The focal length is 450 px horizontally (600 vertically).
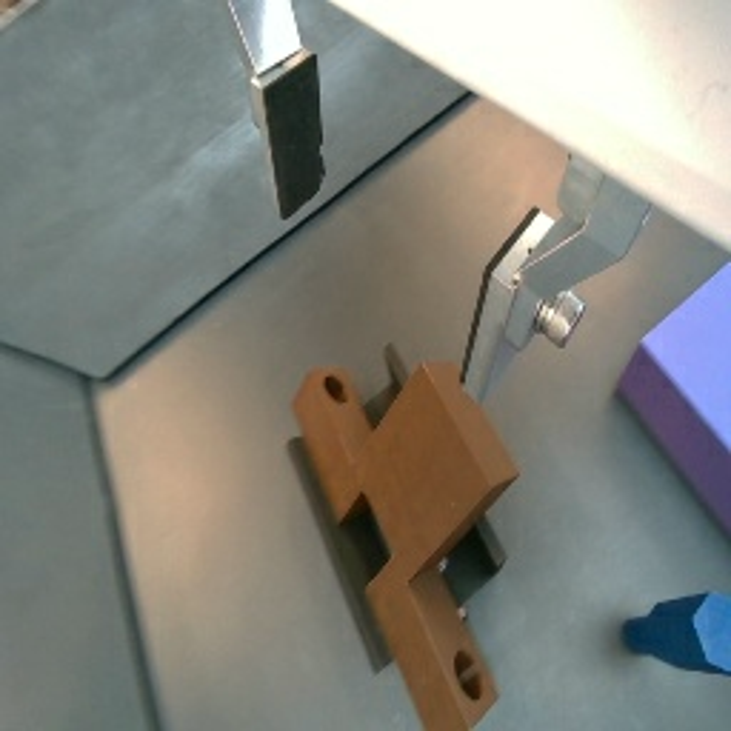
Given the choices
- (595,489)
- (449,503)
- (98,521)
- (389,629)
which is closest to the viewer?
(449,503)

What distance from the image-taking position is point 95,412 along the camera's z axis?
1.265 ft

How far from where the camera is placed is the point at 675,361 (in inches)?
9.72

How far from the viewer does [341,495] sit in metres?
0.278

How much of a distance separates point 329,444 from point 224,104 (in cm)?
23.7

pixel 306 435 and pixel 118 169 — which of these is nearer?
pixel 306 435

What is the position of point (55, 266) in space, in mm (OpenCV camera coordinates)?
(-249, -61, 364)

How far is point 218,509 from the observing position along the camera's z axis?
1.093ft

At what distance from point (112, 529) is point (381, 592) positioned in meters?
0.224

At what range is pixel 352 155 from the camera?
0.393m

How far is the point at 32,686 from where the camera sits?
0.270m

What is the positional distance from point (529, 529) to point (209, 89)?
1.150 ft

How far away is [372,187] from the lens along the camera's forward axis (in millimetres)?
399

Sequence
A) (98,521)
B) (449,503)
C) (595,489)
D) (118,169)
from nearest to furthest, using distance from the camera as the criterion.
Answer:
(449,503) < (595,489) < (98,521) < (118,169)

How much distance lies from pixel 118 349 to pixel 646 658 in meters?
0.416

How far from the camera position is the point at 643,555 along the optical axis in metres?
0.267

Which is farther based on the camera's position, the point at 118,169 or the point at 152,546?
the point at 118,169

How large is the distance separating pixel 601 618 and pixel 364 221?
0.280 meters

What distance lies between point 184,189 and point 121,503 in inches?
7.85

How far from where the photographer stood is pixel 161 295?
38.3cm

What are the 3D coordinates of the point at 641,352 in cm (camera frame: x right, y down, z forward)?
(16.7, -0.5, 25.9)

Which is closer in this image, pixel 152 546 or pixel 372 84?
pixel 152 546

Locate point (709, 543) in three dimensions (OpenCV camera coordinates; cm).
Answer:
(20.9, 8.0, 26.2)
